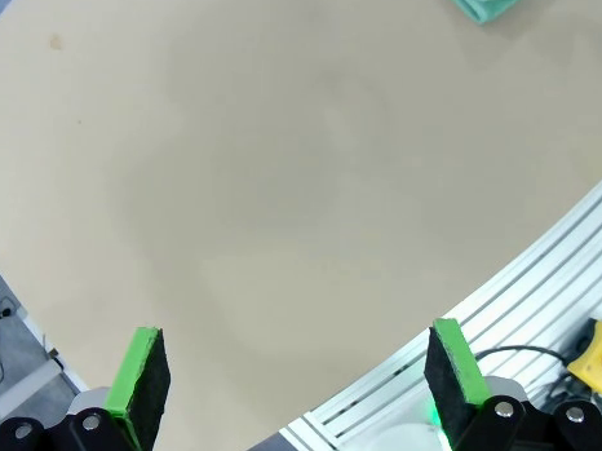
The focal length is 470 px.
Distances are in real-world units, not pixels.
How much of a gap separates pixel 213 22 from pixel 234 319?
0.304m

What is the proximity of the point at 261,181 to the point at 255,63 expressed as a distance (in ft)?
0.377

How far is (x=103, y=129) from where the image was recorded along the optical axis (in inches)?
18.26

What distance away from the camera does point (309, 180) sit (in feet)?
1.468

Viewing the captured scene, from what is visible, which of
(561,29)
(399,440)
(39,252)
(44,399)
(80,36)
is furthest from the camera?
(44,399)

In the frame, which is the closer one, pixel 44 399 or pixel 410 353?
pixel 410 353

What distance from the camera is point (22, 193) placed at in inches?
19.27

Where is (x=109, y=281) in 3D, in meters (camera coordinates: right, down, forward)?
(-0.214, 0.063, 0.493)

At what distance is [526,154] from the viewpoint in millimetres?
418

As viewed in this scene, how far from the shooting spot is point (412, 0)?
1.331ft

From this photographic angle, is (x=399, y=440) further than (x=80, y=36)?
Yes

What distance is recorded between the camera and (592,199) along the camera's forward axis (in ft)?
1.789

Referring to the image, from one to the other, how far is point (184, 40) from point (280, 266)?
0.815 ft

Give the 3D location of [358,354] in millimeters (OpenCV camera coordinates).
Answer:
(59, 134, 471)

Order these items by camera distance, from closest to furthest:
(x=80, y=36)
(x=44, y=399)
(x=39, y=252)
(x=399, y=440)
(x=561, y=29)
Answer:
1. (x=561, y=29)
2. (x=80, y=36)
3. (x=39, y=252)
4. (x=399, y=440)
5. (x=44, y=399)

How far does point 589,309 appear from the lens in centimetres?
57.0

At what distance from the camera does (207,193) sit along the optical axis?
1.515 ft

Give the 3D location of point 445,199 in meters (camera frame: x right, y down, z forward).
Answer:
(0.138, -0.024, 0.435)

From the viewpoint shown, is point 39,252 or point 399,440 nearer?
point 39,252

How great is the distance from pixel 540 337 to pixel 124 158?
578 mm

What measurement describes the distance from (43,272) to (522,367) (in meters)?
0.643

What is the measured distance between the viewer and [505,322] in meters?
0.586

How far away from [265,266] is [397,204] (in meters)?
0.143
